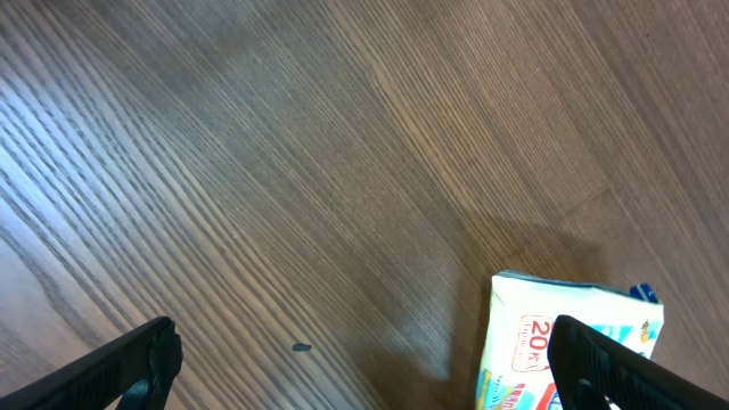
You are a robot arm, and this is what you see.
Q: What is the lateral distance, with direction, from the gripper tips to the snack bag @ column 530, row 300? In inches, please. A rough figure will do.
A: Roughly 4 inches to the right.
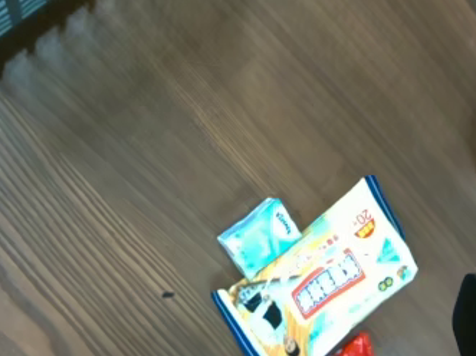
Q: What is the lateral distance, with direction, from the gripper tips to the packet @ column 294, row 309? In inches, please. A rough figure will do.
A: Roughly 3 inches to the right.
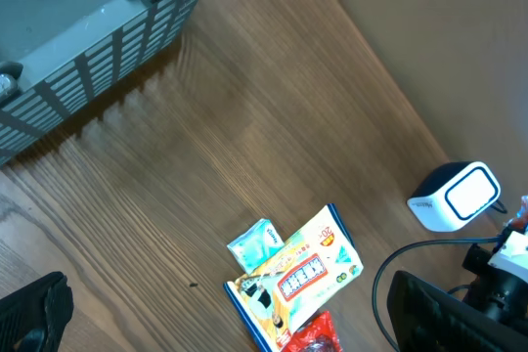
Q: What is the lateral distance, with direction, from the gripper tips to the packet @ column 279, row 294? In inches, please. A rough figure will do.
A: Roughly 3 inches to the right.
